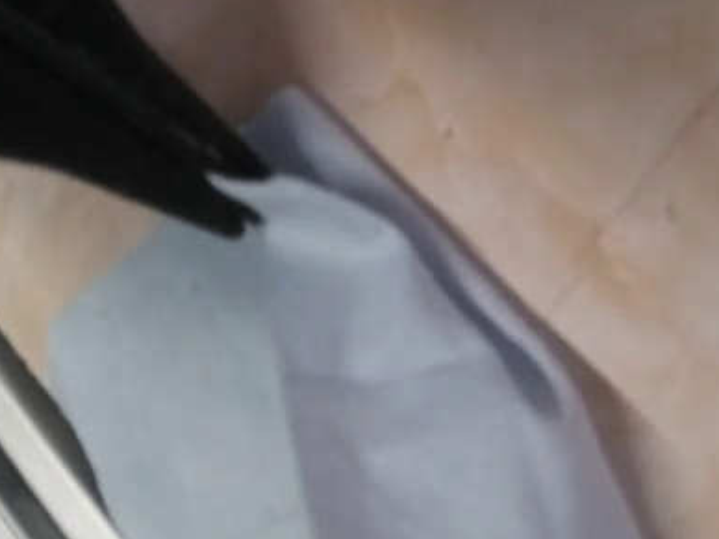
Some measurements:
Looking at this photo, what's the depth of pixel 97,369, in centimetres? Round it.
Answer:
~18 centimetres
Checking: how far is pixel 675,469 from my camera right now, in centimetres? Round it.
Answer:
~13 centimetres
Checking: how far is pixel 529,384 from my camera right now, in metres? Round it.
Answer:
~0.14 metres
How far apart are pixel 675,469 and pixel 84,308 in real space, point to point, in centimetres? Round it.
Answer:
~11 centimetres
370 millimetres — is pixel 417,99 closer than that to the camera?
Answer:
Yes
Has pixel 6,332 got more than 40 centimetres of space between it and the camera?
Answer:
No
